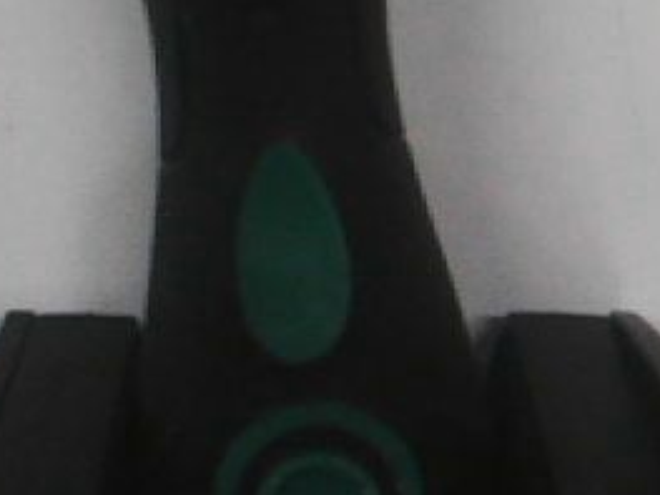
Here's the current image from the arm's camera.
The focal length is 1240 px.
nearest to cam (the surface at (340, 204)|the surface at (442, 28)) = surface at (340, 204)
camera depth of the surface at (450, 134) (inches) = 5
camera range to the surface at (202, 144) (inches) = 4
